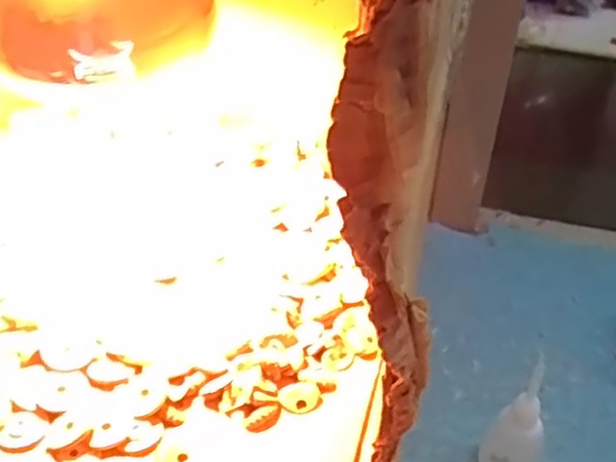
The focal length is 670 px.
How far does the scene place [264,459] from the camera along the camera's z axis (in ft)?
1.291

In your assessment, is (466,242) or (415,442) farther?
(466,242)

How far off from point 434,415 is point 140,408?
0.589 ft

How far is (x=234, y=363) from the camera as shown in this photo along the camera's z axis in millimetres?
441

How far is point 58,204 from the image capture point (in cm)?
52.2

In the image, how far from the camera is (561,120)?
992 mm

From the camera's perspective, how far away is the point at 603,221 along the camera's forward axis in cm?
105.2

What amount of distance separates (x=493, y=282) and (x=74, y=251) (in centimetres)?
31.3

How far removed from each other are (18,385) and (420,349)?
29.5cm

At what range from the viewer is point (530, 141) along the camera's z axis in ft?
3.366

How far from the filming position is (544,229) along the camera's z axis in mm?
578

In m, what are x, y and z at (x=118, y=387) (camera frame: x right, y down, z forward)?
(-0.113, 0.095, 0.418)

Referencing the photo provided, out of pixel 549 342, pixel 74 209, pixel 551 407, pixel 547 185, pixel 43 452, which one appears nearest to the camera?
pixel 43 452

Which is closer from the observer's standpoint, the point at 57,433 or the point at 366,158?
the point at 366,158

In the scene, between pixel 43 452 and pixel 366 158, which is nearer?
pixel 366 158

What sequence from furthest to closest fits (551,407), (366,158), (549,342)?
(549,342) > (551,407) > (366,158)

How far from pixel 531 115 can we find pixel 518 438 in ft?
2.402

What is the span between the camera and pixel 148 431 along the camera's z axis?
0.396m

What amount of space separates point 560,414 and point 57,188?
39.4cm

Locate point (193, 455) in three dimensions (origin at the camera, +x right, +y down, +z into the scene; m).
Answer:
(-0.065, 0.129, 0.389)

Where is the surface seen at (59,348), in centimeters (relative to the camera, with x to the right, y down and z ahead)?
(-14.8, 7.2, 42.7)

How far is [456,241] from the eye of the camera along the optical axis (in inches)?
21.73

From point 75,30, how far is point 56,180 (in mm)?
210
